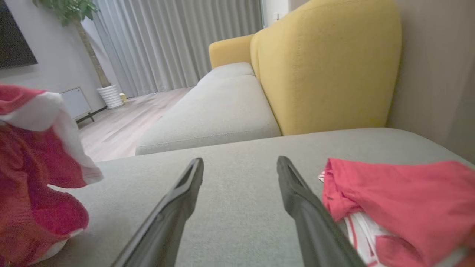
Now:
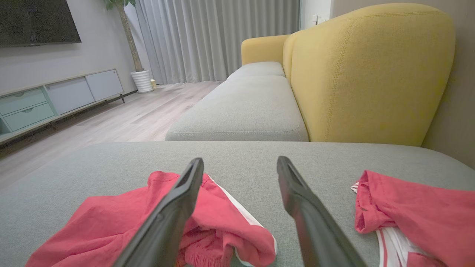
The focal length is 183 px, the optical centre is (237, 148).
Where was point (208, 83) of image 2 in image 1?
[181, 90]
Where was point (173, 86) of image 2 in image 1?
[145, 98]
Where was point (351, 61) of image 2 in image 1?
[307, 53]
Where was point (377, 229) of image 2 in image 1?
[345, 216]
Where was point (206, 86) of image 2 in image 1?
[179, 94]
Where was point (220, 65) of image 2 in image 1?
[190, 71]
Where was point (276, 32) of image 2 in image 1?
[242, 33]
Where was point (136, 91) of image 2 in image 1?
[106, 107]
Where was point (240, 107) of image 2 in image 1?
[210, 111]
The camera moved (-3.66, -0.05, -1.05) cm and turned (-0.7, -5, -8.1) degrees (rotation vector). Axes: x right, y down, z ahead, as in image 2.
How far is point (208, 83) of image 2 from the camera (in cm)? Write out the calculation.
Match in image 1: (181, 90)
Lens distortion: small
With the camera's turn undone = (181, 90) rotated by (0.7, 5, 8.1) degrees = (206, 83)
Disparity in x = 206 - 208 = -2 px, too small to triangulate
Depth ≈ 360.8 cm
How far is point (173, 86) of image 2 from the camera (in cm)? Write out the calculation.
Match in image 1: (145, 98)
Lens distortion: small
With the camera's turn undone = (145, 98) rotated by (0.7, 5, 8.1) degrees = (172, 87)
Disparity in x = 172 - 173 = -1 px, too small to triangulate
Depth ≈ 366.2 cm
